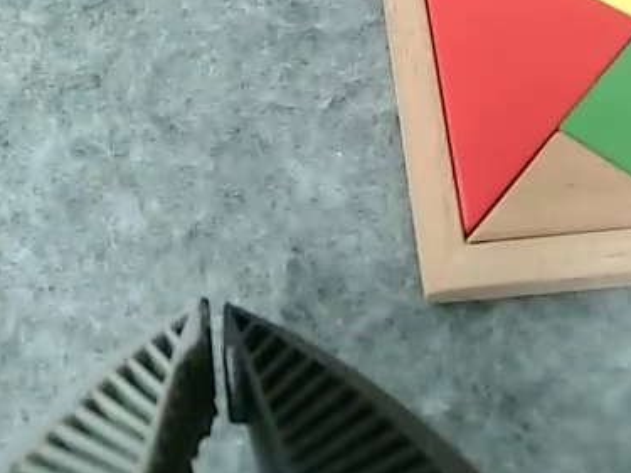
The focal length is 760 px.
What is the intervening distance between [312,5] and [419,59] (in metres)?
0.034

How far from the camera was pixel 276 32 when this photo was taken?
0.192m

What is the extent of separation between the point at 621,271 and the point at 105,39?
0.135m

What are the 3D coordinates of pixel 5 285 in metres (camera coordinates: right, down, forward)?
(-0.073, 0.011, 0.176)

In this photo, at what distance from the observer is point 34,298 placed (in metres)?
0.175

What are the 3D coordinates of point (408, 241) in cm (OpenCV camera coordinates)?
(2.1, 0.1, 17.3)

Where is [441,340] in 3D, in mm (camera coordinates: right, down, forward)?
(26, 22, 162)

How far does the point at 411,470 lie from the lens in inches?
3.54

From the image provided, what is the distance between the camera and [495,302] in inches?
6.44

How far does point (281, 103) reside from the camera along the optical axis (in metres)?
0.186

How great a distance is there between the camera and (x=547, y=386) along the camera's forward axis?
158 millimetres

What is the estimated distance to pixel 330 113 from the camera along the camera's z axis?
0.606ft

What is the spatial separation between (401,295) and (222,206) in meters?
0.046

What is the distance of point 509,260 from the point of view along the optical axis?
0.162m

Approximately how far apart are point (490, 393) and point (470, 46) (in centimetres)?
7.8

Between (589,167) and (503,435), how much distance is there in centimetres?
5.9

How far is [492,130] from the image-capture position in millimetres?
171

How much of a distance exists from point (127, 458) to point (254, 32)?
127 mm
